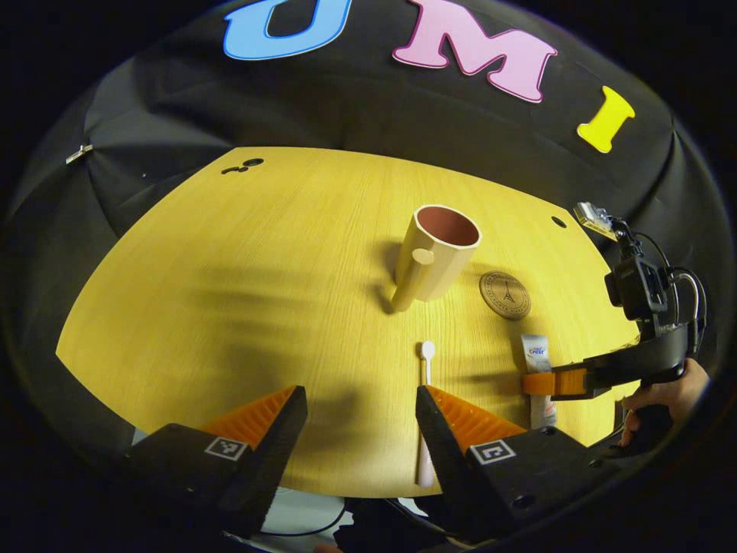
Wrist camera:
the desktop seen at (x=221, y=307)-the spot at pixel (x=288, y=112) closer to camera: the desktop seen at (x=221, y=307)
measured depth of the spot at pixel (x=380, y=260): 0.332 m
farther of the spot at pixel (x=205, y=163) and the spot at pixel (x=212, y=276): the spot at pixel (x=205, y=163)
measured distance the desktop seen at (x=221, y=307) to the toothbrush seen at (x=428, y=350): 0.243 m
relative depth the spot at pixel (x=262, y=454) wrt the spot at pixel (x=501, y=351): -0.197 m
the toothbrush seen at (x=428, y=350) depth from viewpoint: 0.245 m
